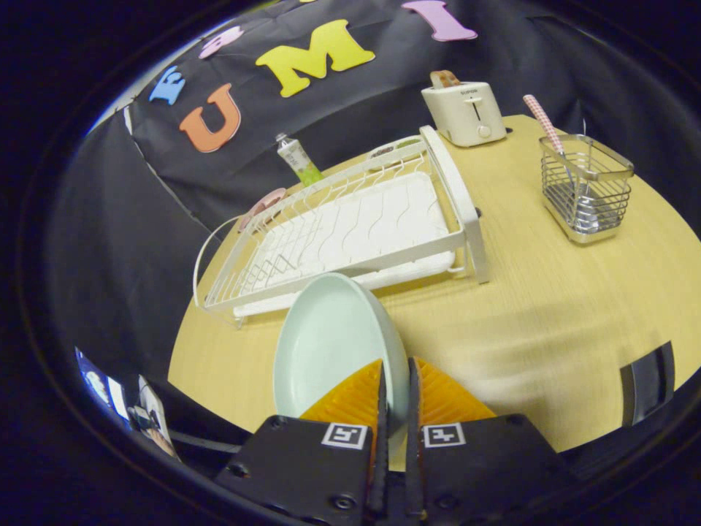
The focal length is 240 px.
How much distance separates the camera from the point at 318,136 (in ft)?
2.319

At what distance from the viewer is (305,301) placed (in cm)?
23.8

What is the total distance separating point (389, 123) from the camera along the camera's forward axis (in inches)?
25.24

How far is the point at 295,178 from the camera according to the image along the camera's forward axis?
0.851 m

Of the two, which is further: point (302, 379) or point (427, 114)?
point (427, 114)

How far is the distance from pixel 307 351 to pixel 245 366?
0.505 feet

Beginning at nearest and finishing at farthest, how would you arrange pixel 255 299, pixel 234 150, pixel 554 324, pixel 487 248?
pixel 554 324, pixel 487 248, pixel 255 299, pixel 234 150

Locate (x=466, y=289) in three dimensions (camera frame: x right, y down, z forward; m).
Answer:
(0.115, 0.031, 0.213)

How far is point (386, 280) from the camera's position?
0.779ft

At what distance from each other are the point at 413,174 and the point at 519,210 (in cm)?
20.4

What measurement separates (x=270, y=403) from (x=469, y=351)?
245mm

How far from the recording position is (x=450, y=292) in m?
0.221

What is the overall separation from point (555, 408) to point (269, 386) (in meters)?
0.310

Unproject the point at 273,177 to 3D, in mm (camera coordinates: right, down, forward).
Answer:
(-324, -386, 848)

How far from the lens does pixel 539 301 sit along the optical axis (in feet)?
0.524

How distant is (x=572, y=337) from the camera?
118 millimetres

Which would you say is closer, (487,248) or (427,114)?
(487,248)

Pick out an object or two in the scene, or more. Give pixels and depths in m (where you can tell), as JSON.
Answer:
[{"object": "pale green plate", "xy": [324, 346]}, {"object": "small bottle", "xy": [299, 159], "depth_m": 0.544}, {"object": "white wire dish rack", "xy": [356, 226]}, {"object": "cream toaster", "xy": [465, 111], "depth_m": 0.321}, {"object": "pink checked handle", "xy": [545, 123], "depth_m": 0.151}, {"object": "wire metal basket", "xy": [587, 190]}]
